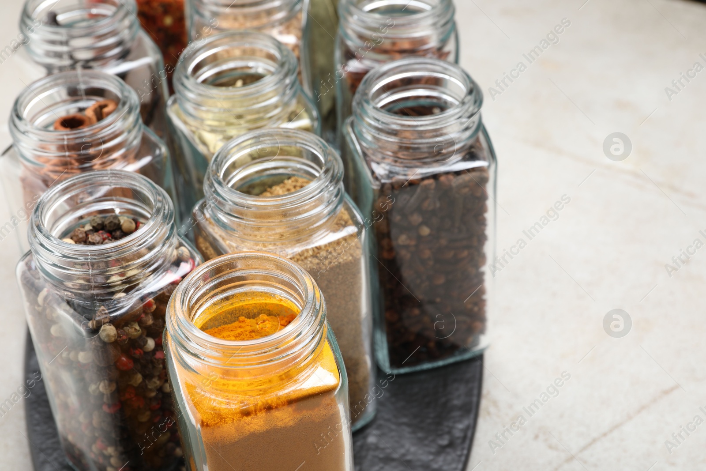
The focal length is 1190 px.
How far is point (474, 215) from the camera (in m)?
0.378
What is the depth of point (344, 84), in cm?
42.2
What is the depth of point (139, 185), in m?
0.350
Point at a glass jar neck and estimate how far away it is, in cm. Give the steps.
Location: (247, 352)
Edge pixels: (167, 315), (324, 324)
Size in the image = √((324 − 167)² + (324 − 315)²) = 157 px
True size ≈ 4.2 cm
Depth = focal length × true size / size in the image = 1190 × 4.2 / 157 = 31.8 cm
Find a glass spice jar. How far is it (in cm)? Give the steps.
Location: (426, 208)
Edge pixels: (415, 58), (436, 365)
Size in the image = √((436 − 415)² + (365 − 58)²) = 308 px
True size ≈ 9.9 cm
Depth = focal length × true size / size in the image = 1190 × 9.9 / 308 = 38.2 cm
